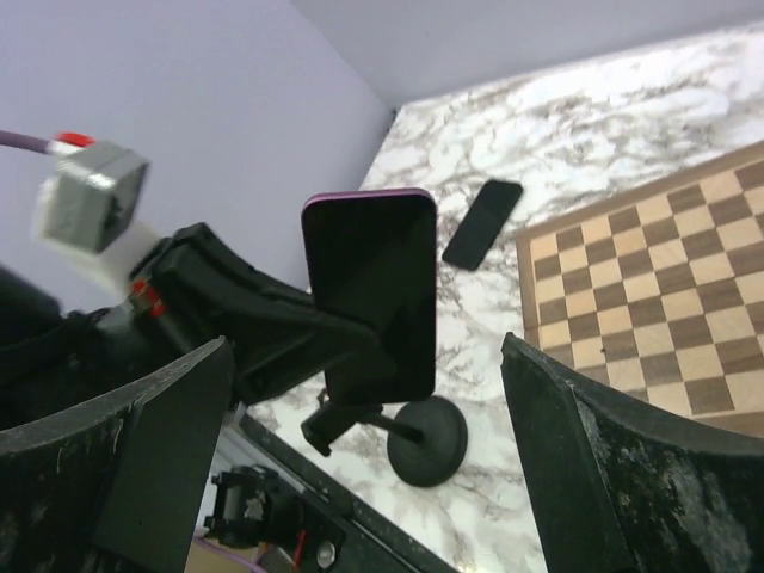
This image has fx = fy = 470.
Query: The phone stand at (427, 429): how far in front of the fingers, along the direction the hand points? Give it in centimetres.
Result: ~15.5 cm
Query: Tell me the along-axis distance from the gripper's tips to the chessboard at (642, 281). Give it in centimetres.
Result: ~22.8 cm
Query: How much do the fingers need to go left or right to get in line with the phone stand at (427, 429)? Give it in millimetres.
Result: right by 59 mm
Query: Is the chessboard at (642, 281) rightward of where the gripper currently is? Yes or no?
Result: yes
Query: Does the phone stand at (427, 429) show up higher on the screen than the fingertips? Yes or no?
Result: no
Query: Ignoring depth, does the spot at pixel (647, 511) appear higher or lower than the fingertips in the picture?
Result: lower
